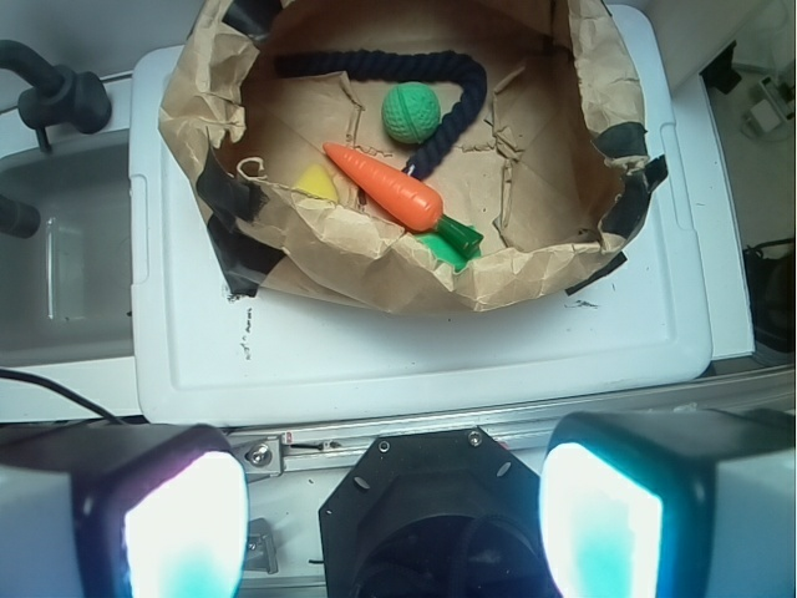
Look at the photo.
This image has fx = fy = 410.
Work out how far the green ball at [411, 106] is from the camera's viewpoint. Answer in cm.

26.2 cm

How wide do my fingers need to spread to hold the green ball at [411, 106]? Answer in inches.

1.5 in

